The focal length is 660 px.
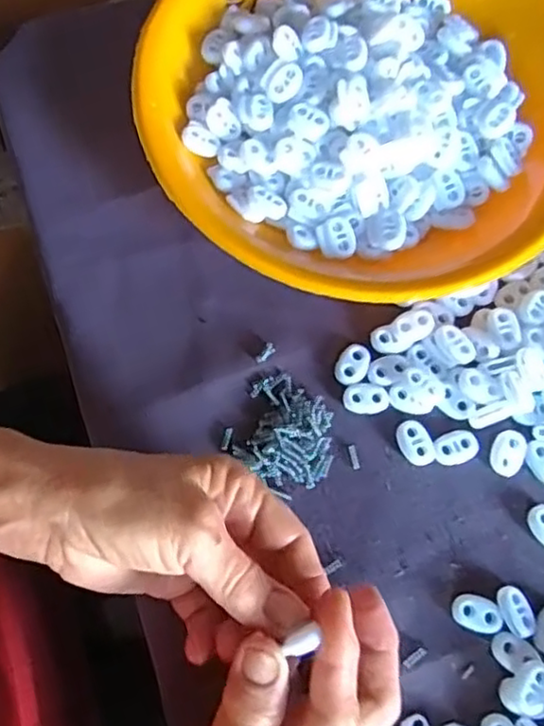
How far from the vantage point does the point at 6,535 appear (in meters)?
0.25

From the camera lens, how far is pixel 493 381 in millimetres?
346

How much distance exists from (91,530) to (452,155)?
0.892 feet

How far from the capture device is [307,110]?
1.170ft

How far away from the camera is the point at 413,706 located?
0.30 meters

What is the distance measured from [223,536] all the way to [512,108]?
286mm

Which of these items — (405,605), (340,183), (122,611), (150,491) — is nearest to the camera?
(150,491)

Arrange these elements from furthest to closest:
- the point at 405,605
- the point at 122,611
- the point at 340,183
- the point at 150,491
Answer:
the point at 122,611 > the point at 340,183 > the point at 405,605 > the point at 150,491

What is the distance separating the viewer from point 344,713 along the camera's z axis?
0.23 meters

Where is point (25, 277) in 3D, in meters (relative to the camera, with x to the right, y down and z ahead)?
(-0.244, -0.084, 0.629)

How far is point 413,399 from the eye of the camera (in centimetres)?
34.4

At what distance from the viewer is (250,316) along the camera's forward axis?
0.35 m

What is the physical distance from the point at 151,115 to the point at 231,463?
0.633ft

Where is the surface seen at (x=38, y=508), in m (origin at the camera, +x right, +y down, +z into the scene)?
(-0.087, 0.054, 0.237)

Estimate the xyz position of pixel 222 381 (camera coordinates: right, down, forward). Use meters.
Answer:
(-0.026, 0.010, 0.340)

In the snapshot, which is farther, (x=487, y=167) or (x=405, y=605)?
(x=487, y=167)

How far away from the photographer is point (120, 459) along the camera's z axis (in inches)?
9.84

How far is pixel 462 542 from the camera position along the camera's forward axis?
33.1 centimetres

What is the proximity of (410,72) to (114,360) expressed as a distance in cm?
22.5

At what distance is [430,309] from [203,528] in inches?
7.41

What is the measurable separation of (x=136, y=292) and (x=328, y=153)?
12.5 cm

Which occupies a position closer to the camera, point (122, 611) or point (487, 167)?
point (487, 167)

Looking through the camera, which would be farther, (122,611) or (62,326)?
(122,611)
